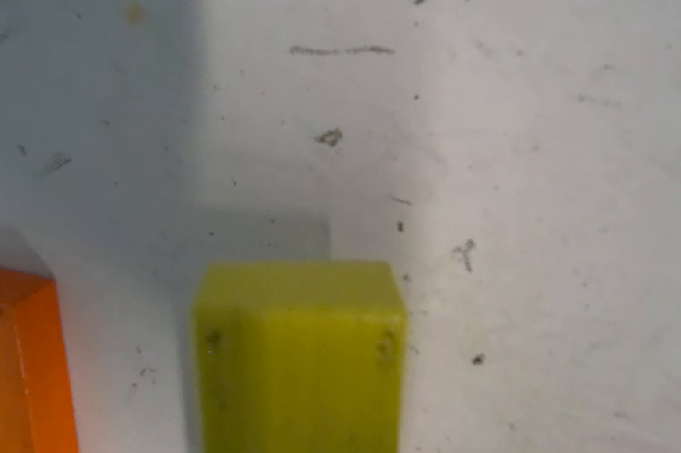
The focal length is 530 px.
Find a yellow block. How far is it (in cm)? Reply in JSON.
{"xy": [300, 451], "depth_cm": 7.6}
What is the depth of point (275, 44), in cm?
9.8
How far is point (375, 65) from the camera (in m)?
0.09
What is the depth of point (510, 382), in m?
0.10
